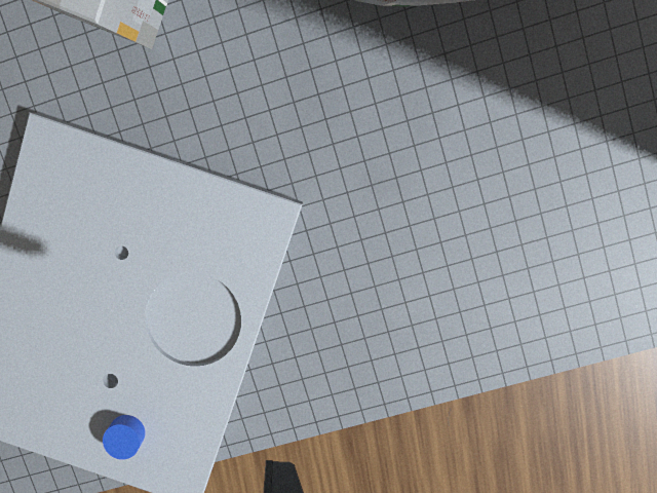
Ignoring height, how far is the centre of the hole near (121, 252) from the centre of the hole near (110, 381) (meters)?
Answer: 0.05 m
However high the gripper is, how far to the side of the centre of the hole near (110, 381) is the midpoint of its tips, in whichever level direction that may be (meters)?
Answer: 0.03 m
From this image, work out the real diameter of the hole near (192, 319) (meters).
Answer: 0.04 m
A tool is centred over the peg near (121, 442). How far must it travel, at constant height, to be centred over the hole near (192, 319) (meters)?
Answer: 0.05 m
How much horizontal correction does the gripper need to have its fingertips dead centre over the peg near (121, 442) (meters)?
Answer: 0.04 m
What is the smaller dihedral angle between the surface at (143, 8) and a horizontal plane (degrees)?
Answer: 90°
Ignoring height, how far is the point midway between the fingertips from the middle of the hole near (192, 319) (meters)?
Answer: 0.01 m
